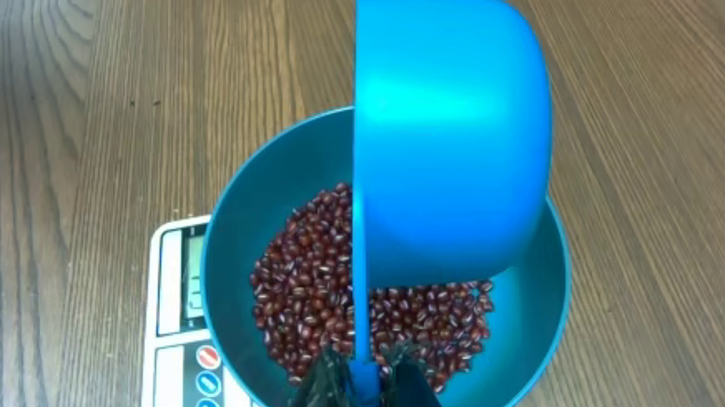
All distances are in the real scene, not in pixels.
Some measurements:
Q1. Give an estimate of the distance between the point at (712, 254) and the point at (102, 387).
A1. ~39.5 cm

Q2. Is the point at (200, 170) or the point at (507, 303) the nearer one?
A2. the point at (507, 303)

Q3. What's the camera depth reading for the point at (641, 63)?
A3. ~43.4 cm

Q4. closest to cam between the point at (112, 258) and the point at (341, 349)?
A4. the point at (341, 349)

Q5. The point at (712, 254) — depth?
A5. ~35.6 cm

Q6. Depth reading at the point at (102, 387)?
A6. ~32.0 cm

